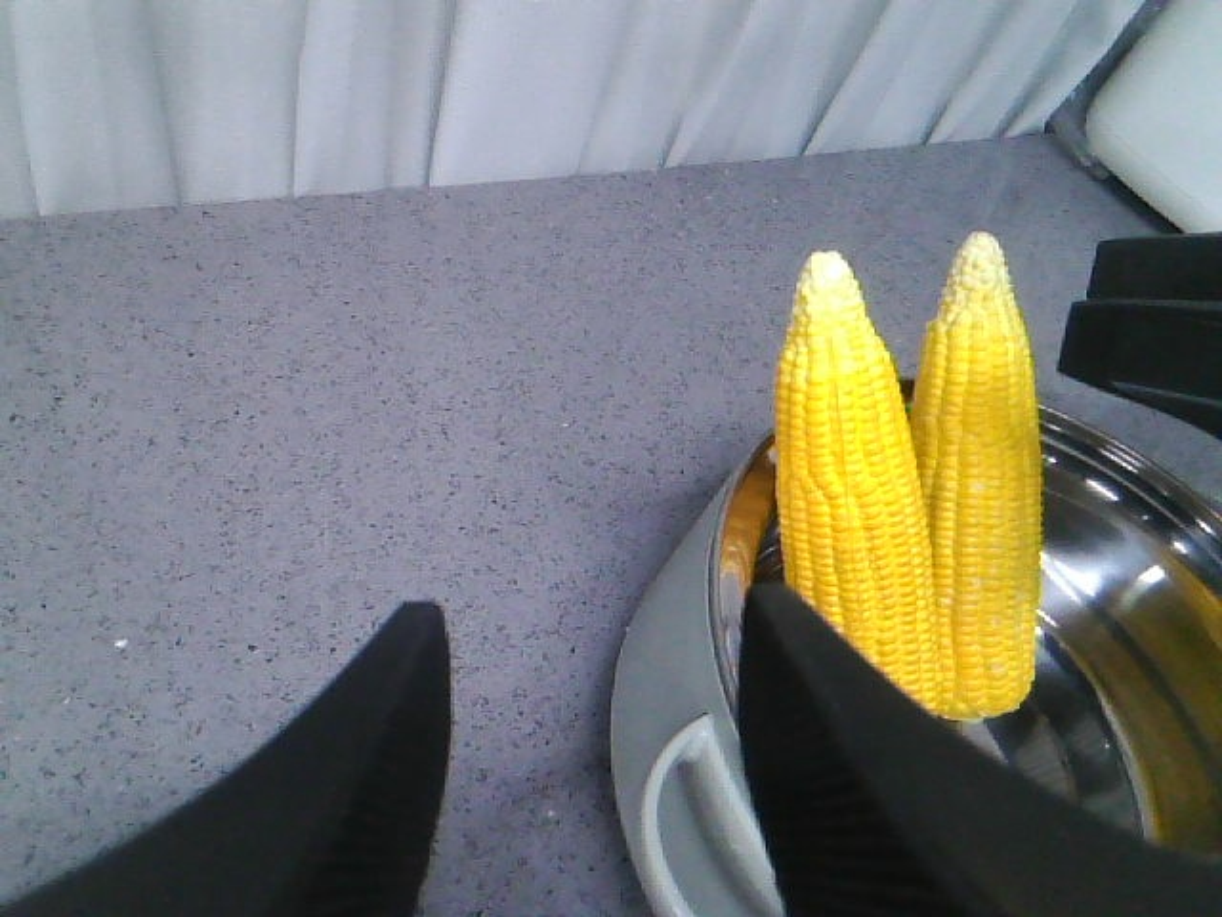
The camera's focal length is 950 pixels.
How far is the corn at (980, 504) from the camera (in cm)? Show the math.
Actual size ≈ 17.3 cm
Edges: (964, 244), (993, 713)
Size in the image = √((993 − 964)² + (713 − 244)²) = 470 px
Distance from the camera = focal length × actual size ÷ size in the image = 950 × 17.3 ÷ 470 = 35.0 cm
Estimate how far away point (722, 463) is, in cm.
51.4
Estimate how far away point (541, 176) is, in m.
0.641
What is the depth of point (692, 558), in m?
0.330
